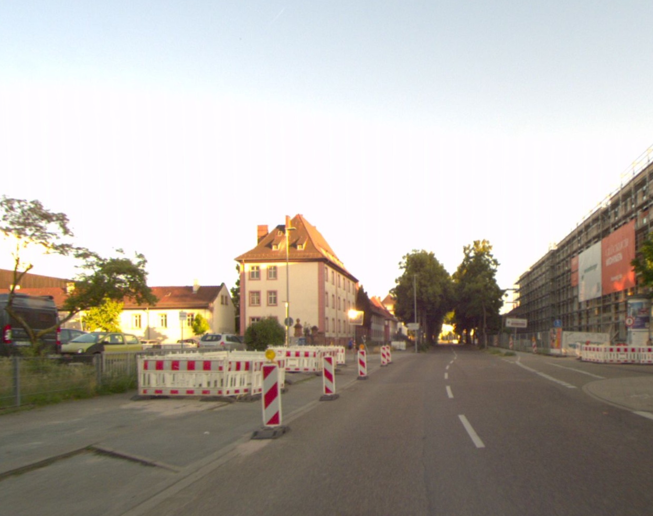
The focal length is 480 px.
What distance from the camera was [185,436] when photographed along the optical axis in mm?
8647

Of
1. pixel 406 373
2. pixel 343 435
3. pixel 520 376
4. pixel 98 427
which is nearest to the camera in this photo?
pixel 343 435

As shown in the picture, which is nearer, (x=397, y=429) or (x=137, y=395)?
(x=397, y=429)

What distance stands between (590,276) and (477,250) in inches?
824

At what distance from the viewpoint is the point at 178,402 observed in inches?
530

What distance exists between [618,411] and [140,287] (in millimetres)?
12775

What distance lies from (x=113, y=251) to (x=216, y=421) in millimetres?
8989

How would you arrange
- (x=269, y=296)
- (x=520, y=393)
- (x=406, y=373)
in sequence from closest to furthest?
(x=520, y=393) < (x=406, y=373) < (x=269, y=296)

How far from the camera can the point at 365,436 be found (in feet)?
26.5

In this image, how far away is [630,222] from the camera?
40.4 metres

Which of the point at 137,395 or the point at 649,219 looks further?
the point at 649,219

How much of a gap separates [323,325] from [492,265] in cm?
2890

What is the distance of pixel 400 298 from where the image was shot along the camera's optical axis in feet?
225

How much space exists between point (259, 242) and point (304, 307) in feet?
39.8

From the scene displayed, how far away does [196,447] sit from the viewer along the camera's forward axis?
306 inches

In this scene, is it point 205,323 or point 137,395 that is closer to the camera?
point 137,395

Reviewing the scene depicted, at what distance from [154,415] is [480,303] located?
59.0 m

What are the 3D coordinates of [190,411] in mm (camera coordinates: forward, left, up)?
(11304, 3036, -3554)

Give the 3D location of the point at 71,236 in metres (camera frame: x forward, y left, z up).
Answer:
(14.25, 6.41, 0.39)

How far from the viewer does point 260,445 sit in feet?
24.9

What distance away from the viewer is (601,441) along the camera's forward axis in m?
6.35

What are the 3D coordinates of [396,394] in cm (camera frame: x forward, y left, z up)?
(1425, -222, -417)

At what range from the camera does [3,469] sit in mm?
6671
